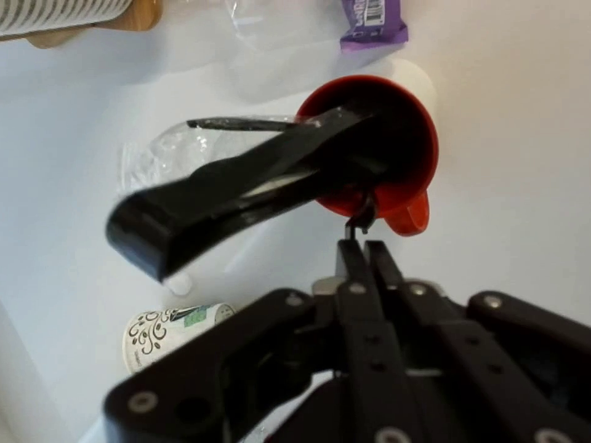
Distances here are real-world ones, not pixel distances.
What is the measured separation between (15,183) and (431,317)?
0.576 m

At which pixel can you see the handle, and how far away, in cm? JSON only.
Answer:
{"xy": [411, 218], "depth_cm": 30.3}

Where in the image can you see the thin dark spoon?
(365, 216)

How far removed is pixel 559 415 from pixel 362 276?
6.8cm

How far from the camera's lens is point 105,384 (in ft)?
2.225

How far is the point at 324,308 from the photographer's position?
12.8 cm

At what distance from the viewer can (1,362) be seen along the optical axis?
76.2 cm

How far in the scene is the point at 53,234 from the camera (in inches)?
22.04

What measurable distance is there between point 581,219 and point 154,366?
35.5 cm

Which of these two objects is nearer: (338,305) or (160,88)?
(338,305)

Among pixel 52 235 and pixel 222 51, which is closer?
pixel 222 51

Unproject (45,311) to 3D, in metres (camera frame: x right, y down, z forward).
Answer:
(-0.364, 0.132, 0.643)

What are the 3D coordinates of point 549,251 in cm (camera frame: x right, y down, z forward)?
(20.2, 2.4, 36.9)

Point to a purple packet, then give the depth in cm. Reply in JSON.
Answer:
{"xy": [372, 27], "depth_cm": 31.7}

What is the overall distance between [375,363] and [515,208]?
12.45 inches

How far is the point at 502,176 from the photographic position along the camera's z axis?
0.355 meters

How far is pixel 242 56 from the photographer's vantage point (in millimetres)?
375

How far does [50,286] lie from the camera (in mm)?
612

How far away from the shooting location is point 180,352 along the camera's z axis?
0.098 m

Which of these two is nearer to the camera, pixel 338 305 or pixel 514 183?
pixel 338 305
